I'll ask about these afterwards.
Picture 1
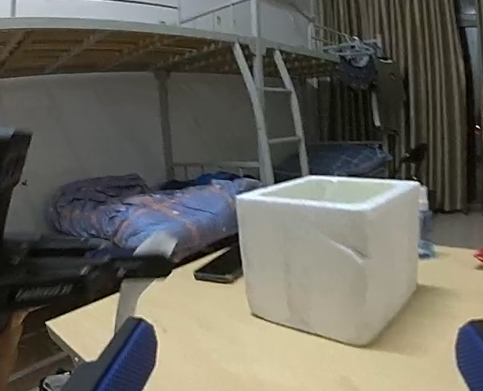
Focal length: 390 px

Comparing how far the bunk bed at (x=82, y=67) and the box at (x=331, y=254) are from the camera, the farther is the bunk bed.
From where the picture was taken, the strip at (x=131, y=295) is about 26 cm away.
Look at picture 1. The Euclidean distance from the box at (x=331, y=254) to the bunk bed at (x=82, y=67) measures 236 cm.
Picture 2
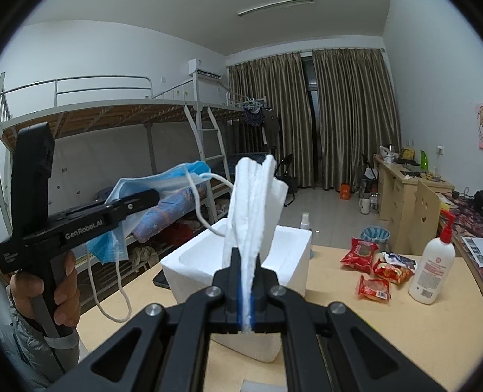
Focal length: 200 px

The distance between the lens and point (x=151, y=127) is 242 cm.
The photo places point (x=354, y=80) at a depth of 256 cm.
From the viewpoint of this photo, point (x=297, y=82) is 311 cm away.
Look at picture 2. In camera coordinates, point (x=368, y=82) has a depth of 244 cm.
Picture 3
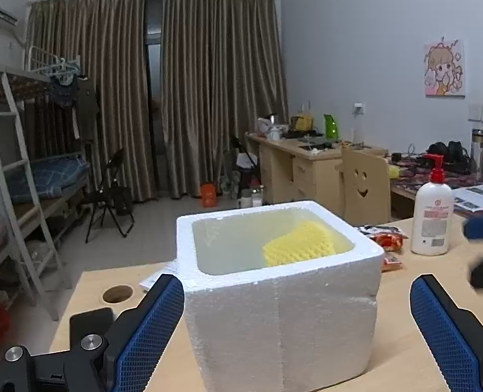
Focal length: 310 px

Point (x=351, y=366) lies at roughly 28 cm from the camera.
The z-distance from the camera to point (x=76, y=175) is 298 cm.
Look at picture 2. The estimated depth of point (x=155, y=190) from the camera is 18 cm.
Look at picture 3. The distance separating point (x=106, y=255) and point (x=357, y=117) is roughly 227 cm.
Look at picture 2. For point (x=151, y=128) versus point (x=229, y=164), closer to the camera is point (x=151, y=128).
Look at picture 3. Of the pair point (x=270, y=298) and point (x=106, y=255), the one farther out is point (x=106, y=255).
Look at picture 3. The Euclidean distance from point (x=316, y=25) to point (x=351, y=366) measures 304 cm.
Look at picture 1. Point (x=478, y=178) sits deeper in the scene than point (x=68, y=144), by 105 cm.
